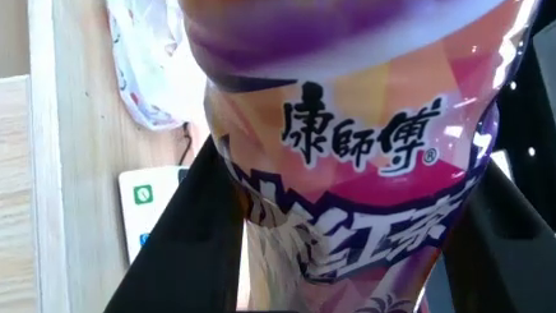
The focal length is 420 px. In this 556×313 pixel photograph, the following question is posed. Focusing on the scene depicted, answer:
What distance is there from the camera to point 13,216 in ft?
0.88

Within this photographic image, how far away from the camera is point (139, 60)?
1.376 ft

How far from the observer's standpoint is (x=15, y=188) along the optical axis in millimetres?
270

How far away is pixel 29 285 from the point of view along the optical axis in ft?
0.85

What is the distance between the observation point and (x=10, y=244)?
264 mm

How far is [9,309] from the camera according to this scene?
0.839 ft

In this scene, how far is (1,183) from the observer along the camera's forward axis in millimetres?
271

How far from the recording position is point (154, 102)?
1.530 feet
